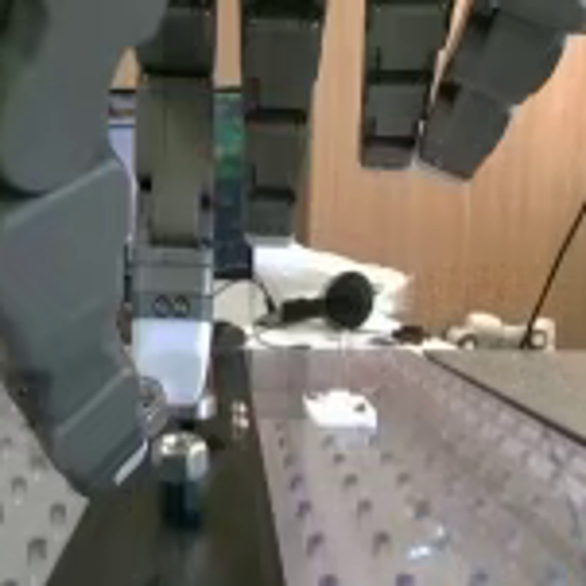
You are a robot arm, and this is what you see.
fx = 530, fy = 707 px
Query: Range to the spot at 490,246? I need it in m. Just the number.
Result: 2.95
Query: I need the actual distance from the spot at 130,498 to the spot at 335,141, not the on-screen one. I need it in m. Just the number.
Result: 2.65
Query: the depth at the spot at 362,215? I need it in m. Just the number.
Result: 2.78
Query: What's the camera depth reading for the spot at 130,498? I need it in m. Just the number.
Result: 0.20
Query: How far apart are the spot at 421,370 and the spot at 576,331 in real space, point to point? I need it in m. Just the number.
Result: 2.99
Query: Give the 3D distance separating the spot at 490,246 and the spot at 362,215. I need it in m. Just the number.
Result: 0.74
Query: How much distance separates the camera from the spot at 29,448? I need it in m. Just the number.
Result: 0.26
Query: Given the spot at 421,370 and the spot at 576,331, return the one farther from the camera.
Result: spot at 576,331
